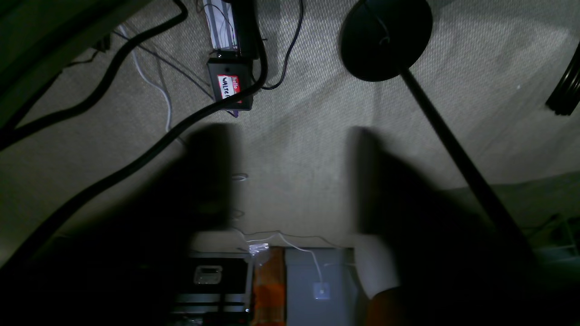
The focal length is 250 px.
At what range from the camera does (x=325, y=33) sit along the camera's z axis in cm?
40.9

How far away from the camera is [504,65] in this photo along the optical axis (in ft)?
1.435

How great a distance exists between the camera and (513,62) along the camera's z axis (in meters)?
0.432

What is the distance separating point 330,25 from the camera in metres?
0.399

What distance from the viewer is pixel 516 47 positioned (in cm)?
41.4

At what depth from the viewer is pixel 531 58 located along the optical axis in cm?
42.7

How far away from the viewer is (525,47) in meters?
0.415

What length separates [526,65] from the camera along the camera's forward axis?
0.436 metres
